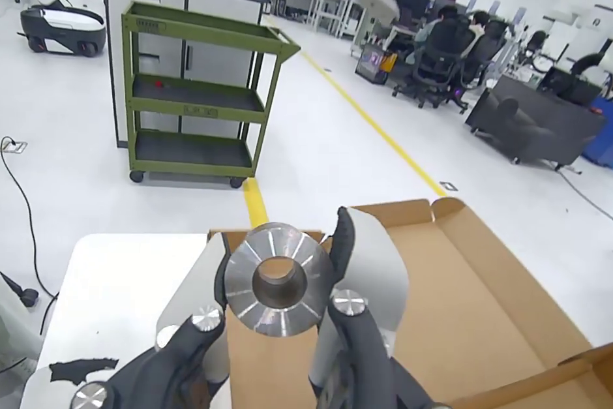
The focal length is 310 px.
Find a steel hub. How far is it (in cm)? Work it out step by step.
Position in the image: (250, 297)
Edges: (257, 333), (299, 230)
Size in the image = sqrt((299 - 257)**2 + (333 - 230)**2) = 111 px
Physical size ~ 3.9 cm
Distance from the camera = focal length * physical size / size in the image = 310 * 3.9 / 111 = 10.9 cm
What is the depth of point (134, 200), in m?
1.520
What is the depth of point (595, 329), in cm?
151.4
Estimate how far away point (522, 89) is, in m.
2.673
